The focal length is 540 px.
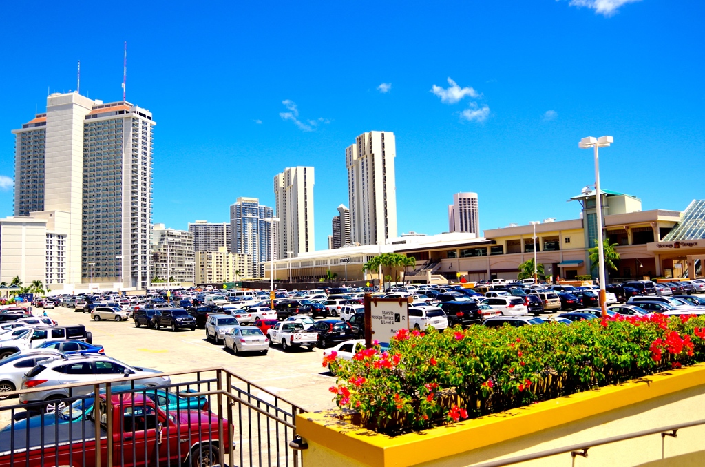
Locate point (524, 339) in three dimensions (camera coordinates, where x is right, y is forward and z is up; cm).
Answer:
(187, 585, -114)

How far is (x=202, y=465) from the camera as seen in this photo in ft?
23.6

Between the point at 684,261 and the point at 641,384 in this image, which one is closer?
the point at 641,384

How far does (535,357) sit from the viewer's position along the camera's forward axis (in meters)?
5.46

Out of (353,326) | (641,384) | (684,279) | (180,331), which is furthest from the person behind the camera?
(684,279)

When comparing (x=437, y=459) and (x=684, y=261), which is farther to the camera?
(x=684, y=261)

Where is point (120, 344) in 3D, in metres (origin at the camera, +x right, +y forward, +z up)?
(-13.77, 32.00, -6.55)

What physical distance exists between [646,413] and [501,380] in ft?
7.77

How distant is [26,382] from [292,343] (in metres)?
12.8

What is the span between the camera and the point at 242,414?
1381cm

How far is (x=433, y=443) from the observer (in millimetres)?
4219

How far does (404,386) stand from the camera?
4668 mm

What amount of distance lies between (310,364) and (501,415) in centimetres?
1851

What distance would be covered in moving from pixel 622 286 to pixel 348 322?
27627mm

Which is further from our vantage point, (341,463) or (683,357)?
(683,357)

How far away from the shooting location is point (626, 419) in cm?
585

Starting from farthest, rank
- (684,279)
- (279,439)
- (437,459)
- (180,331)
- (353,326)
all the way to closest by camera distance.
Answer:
(684,279) → (180,331) → (353,326) → (279,439) → (437,459)

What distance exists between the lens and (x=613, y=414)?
5.72m

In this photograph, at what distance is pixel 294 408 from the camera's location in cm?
635

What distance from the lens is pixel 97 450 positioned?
5199 mm

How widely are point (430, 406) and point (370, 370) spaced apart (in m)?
0.66

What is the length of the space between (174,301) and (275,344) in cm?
4558

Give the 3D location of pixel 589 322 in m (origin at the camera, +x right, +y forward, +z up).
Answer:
(3.32, 7.56, -1.25)
